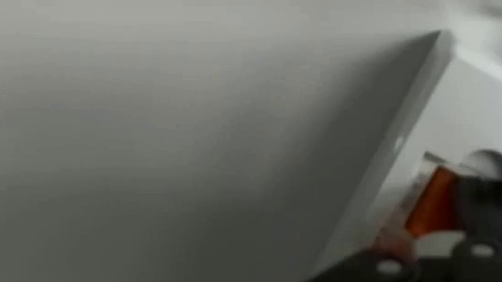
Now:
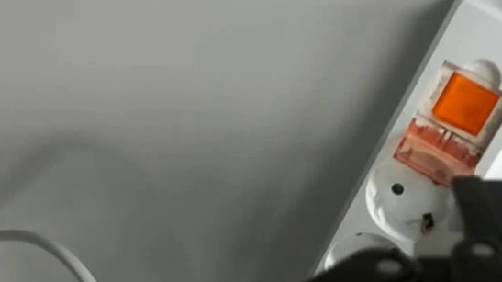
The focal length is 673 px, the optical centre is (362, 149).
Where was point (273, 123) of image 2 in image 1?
[155, 224]
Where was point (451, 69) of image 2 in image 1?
[434, 163]
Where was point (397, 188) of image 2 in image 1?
out of view
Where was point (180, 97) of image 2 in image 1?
[5, 186]
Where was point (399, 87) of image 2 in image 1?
[346, 171]
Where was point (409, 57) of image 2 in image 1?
[361, 127]
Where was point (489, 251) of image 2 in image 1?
on the gripper
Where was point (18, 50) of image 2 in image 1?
out of view
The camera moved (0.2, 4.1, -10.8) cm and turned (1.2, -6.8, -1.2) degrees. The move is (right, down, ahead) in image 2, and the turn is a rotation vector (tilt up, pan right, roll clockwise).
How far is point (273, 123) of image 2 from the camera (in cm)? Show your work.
Match in image 1: (155, 224)
Lens distortion: small
With the camera's turn undone = (155, 224) rotated by (-1.2, 6.8, 1.2) degrees = (238, 233)
Shift in y = 233 - 123 = 110 px
Pixels from centre = 233 - 149 = 84 px
Depth = (focal length * move down - pixels from centre * move ahead) / shift = (673 * 4.1 - 84 * (-10.8)) / 110 = (2759.3 - (-907.2)) / 110 = 3666.5 / 110 = 33.3 cm
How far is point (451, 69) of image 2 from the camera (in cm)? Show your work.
Match in image 1: (434, 163)
Lens distortion: small
With the camera's turn undone = (434, 163) rotated by (-1.2, 6.8, 1.2) degrees = (516, 180)
Shift in y = 180 - 69 = 111 px
Pixels from centre = 180 - 149 = 31 px
Depth = (focal length * move down - pixels from centre * move ahead) / shift = (673 * 4.1 - 31 * (-10.8)) / 111 = (2759.3 - (-334.8)) / 111 = 3094.1 / 111 = 27.9 cm
